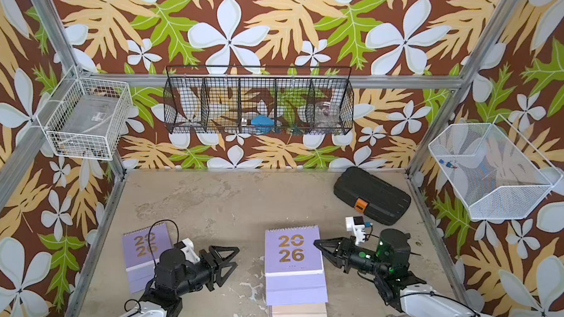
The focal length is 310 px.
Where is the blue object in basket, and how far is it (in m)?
(263, 125), 0.956 m
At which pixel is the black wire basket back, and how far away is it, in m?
(205, 100), 0.988 m
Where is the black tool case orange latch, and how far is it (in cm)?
(382, 201), 106.1 cm
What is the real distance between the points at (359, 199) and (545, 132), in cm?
49.8
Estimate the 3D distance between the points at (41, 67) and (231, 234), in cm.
71.9
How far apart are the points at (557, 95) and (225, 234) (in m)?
0.919
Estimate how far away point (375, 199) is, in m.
1.061
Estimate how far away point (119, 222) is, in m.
1.087
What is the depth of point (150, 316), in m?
0.589
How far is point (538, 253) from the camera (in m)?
0.707
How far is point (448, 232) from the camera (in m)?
1.054
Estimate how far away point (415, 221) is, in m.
1.082
